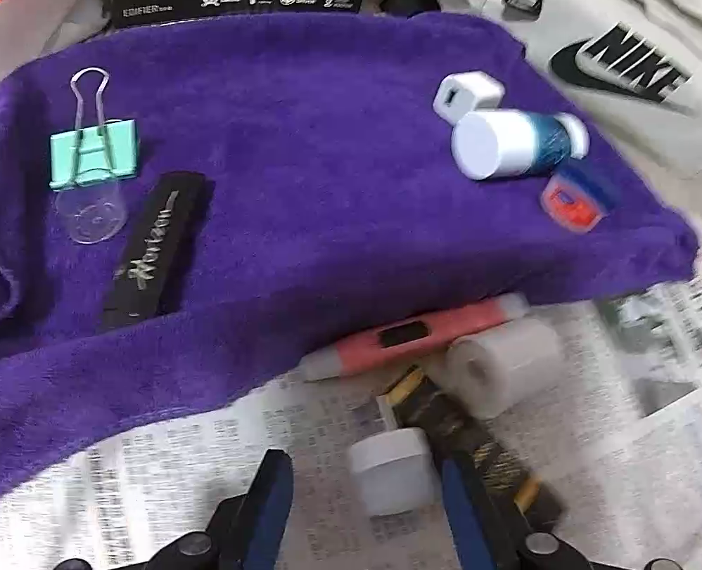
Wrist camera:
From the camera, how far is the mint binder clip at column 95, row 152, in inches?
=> 6.5 in.
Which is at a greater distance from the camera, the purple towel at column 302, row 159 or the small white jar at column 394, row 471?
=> The purple towel.
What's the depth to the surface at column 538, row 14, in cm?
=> 26.5 cm.
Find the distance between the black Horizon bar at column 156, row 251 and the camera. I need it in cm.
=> 14.2 cm.
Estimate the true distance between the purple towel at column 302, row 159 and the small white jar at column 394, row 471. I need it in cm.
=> 14.6 cm.
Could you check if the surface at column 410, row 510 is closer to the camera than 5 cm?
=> No.
